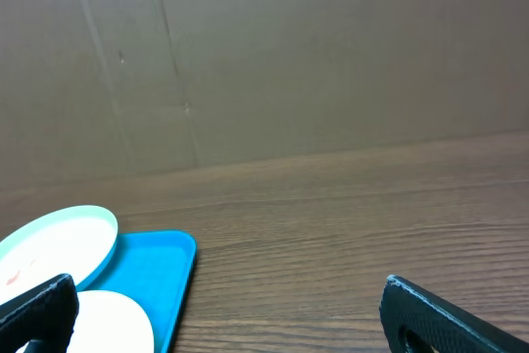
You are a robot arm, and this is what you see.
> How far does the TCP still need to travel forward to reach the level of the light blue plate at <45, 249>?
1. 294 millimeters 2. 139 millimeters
1
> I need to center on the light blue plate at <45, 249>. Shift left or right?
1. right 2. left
2
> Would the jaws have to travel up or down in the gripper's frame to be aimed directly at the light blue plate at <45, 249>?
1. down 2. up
1
